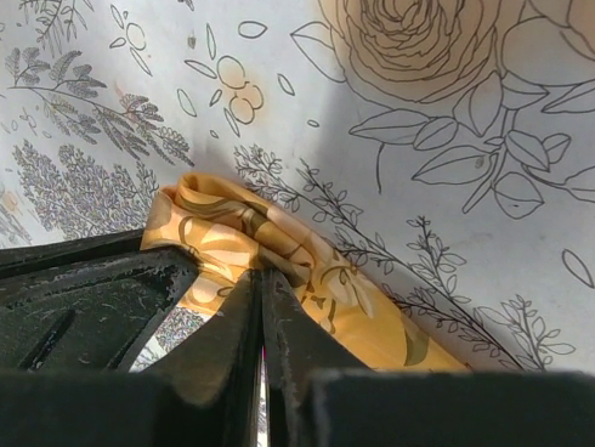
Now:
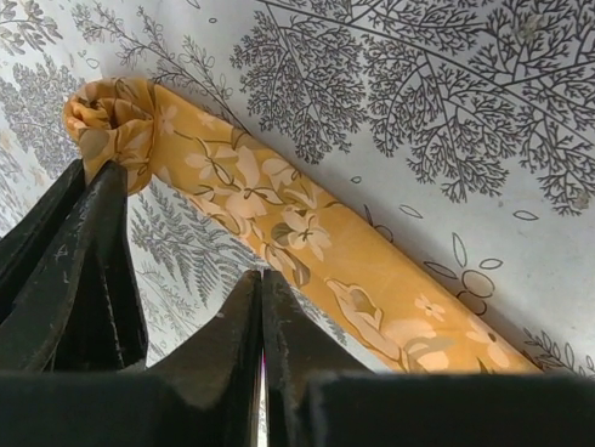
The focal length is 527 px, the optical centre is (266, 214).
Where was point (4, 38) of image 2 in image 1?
[57, 109]
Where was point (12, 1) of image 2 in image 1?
[97, 80]
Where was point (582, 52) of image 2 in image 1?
out of view
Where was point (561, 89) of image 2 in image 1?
out of view
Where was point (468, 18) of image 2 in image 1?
out of view
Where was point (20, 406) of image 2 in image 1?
on the gripper
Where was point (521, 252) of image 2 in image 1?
out of view
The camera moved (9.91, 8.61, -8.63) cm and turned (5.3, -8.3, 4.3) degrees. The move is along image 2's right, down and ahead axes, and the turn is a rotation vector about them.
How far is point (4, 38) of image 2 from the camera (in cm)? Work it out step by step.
Same point in image 1: (57, 109)
Lens distortion: small
Without the rotation = (57, 109) rotated by (-5.3, 8.3, -4.3) degrees = (138, 175)
Shift in y = 175 - 38 = 137 px
Pixels from centre = 175 - 214 = -39 px
Depth = (focal length * move down - pixels from centre * move ahead) / shift = (527 * 8.61 - (-39) * (-8.63)) / 137 = (4537.47 - 336.57) / 137 = 4200.9 / 137 = 30.7 cm
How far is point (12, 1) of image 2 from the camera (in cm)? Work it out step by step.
Same point in image 1: (97, 80)
Lens distortion: small
Without the rotation = (97, 80) rotated by (-5.3, 8.3, -4.3) degrees = (173, 144)
Shift in x = 173 - 12 = 161 px
Pixels from centre = 173 - 266 = -93 px
Depth = (focal length * move right - pixels from centre * move ahead) / shift = (527 * 9.91 - (-93) * (-8.63)) / 161 = (5222.57 - 802.59) / 161 = 4419.98 / 161 = 27.5 cm
